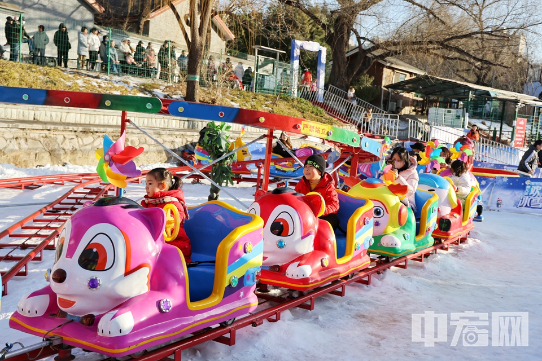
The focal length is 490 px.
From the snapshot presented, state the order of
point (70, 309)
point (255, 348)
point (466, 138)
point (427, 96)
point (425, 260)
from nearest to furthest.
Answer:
point (70, 309)
point (255, 348)
point (425, 260)
point (466, 138)
point (427, 96)

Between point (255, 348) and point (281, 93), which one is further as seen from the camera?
point (281, 93)

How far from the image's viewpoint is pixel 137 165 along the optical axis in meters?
11.8

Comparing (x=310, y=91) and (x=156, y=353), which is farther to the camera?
(x=310, y=91)

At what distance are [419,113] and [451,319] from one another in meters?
25.4

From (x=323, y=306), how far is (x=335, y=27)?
21161mm

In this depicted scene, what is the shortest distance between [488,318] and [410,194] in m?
2.19

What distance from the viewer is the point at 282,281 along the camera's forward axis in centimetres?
469

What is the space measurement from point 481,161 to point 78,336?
15.4 meters

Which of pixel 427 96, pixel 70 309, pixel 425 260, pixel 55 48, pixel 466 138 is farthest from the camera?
pixel 427 96

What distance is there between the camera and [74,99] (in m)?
5.12

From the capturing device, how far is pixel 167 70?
1822 centimetres

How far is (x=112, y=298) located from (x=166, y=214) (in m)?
0.81

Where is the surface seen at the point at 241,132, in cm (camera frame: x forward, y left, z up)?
(1305, 79, 127)

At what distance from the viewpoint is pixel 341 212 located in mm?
5840

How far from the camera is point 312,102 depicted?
76.5 ft

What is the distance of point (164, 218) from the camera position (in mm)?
3318

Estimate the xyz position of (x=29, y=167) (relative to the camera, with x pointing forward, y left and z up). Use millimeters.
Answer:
(10555, 5197, 273)

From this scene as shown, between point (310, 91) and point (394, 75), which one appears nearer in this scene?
point (310, 91)

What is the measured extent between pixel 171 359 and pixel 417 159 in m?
8.00

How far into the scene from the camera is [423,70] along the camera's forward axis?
32.4 meters

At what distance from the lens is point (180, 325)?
348 cm

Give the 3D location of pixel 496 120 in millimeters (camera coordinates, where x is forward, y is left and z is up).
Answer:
(29578, -13578, 3586)
